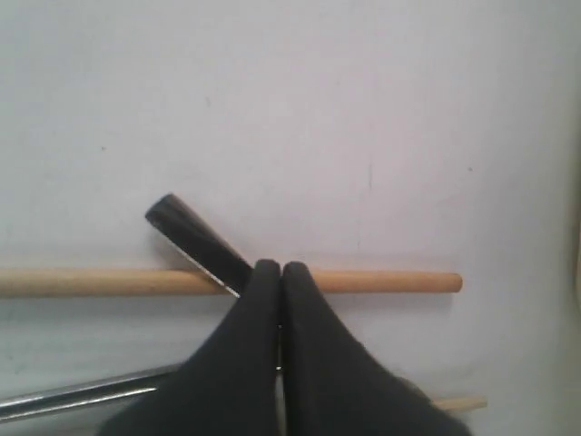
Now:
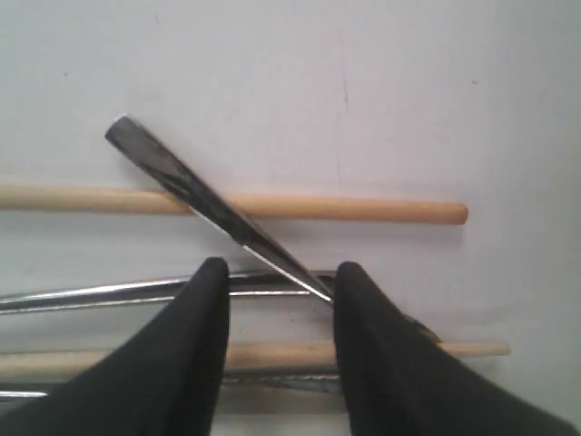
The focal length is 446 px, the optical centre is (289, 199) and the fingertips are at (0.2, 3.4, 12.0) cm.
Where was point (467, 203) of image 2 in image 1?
[461, 274]
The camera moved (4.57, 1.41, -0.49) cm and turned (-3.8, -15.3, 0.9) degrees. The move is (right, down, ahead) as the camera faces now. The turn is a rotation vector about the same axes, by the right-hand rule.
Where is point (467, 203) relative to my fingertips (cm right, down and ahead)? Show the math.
Same point in image 1: (461, 274)
Lens distortion: small
Corrected for the turn = (461, 274) rotated by (3.8, 15.3, -0.9) degrees = (616, 249)
Disparity in x = 616 − 467 = 149 px
Pixels from centre = 616 − 289 = 327 px
Depth = (focal length × move right − pixels from centre × move ahead) ÷ disparity = (446 × 4.57 − 327 × (-0.49)) ÷ 149 = (2038.22 − (-160.23)) ÷ 149 = 2198.45 ÷ 149 = 14.8 cm
Right of the camera = (x − centre x) × depth ÷ focal length = (467 − 289) × 14.8 ÷ 446 = 5.9 cm
Down from the camera = (y − centre y) × depth ÷ focal length = (203 − 199) × 14.8 ÷ 446 = 0.1 cm
Offset = (right, down, depth) − fingertips = (5.9, 0.1, 14.8) − (0.2, 3.4, 12.0) = (5.7, -3.3, 2.8) cm
Between the fingers? no
